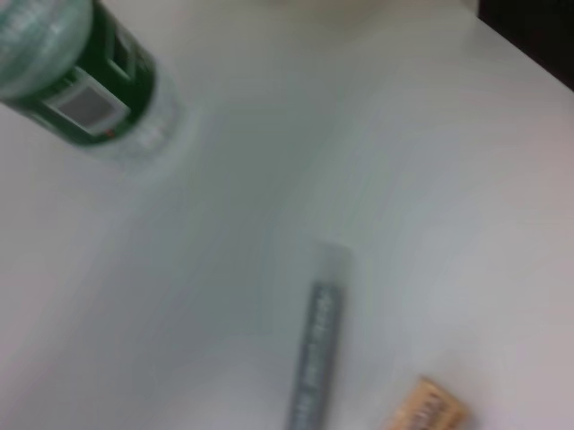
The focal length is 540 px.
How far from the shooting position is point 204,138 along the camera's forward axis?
27.7 cm

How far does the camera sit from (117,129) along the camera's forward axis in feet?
0.813

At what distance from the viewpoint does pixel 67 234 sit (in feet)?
0.919

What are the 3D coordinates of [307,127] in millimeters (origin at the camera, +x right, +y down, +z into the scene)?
(7, -44, 265)

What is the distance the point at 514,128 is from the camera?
241 millimetres

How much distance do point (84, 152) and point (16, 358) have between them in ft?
0.347

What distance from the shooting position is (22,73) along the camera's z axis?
0.196m

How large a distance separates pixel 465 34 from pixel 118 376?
0.227 m

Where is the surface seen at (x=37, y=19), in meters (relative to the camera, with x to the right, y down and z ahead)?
(-0.088, -0.068, 0.188)

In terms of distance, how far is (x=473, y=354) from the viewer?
0.723 ft

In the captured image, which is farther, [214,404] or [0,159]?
[0,159]

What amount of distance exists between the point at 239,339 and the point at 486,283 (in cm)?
10.9

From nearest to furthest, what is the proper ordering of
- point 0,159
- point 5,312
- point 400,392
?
point 400,392
point 5,312
point 0,159

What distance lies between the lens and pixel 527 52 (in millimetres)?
245

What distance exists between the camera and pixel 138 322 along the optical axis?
10.14 inches

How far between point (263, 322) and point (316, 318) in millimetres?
28

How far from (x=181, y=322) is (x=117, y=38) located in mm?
127

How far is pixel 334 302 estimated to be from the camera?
23.0cm

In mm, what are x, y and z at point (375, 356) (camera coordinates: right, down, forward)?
(35, 59, 229)

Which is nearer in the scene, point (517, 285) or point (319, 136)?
point (517, 285)

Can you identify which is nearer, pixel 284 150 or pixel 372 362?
pixel 372 362

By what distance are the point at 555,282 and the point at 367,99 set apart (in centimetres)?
11.6

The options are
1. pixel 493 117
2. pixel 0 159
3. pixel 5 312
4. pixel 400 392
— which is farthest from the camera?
pixel 0 159
